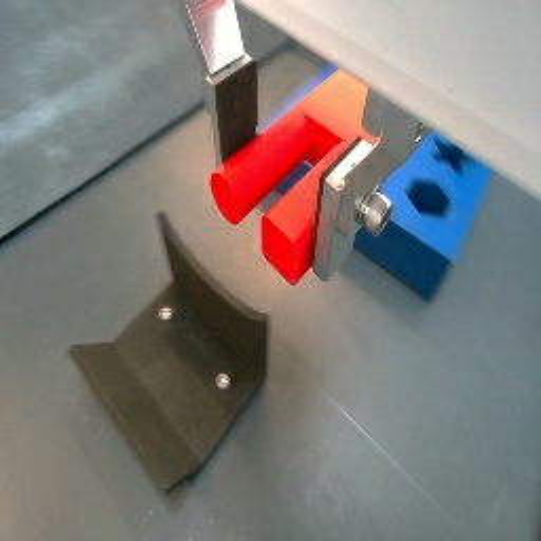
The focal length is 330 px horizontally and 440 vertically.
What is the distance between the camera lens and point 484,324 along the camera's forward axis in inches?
12.63

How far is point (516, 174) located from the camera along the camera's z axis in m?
0.061

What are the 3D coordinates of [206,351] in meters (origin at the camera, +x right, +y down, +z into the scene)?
(-0.052, 0.054, 0.293)

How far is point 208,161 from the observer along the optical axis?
0.428 m

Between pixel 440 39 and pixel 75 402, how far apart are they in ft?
1.021

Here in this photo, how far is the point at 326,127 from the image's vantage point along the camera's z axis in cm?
15.7

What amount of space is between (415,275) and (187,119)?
0.341 m

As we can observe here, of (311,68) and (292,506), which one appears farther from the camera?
(311,68)

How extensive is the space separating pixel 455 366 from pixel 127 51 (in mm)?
471

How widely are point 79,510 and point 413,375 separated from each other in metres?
0.281

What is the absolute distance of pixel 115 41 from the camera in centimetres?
42.2

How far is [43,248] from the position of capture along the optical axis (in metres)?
0.353

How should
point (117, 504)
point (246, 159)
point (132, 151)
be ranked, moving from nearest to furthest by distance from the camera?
point (246, 159), point (117, 504), point (132, 151)

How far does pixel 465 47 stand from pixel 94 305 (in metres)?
0.336

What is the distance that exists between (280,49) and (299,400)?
1.543 feet

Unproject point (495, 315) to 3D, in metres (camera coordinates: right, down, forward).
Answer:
(0.231, 0.034, 0.326)

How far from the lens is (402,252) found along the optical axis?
0.325 m

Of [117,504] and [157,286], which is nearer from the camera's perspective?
[117,504]

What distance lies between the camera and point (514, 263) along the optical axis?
1.177ft

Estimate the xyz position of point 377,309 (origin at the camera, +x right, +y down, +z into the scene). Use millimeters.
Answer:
(112, 29, 327)

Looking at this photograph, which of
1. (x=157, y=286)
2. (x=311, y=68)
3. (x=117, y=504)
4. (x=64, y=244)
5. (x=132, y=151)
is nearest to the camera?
(x=117, y=504)

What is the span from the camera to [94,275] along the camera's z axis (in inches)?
13.33

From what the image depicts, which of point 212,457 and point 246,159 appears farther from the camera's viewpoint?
point 212,457
